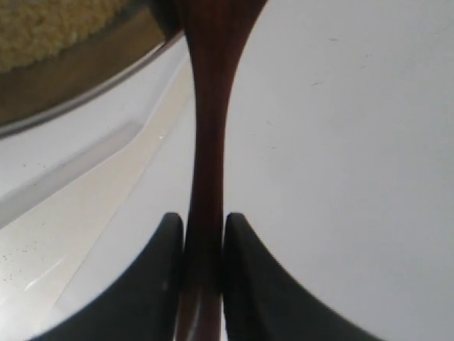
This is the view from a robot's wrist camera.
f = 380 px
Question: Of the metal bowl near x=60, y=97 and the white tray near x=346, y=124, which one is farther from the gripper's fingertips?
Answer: The white tray

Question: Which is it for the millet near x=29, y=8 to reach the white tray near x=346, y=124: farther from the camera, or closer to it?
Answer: Farther

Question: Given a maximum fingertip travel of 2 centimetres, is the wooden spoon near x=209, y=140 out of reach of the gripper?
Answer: Yes

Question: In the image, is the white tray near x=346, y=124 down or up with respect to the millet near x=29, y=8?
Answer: Down

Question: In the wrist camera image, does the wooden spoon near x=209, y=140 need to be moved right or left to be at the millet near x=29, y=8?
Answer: Left

